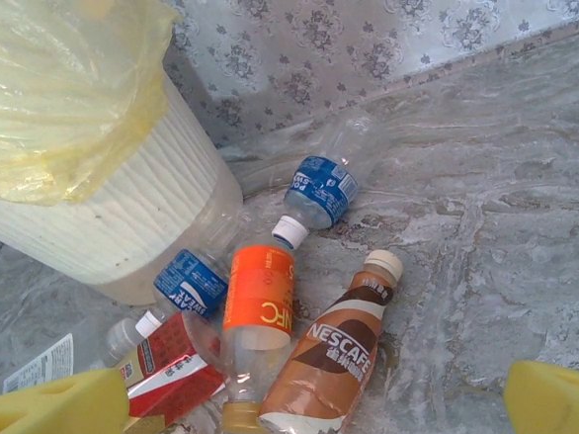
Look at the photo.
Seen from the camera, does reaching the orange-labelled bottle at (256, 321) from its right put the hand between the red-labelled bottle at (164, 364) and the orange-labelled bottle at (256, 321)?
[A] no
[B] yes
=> [A]
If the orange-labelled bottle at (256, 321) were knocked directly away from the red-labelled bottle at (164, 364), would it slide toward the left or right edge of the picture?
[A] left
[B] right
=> [B]
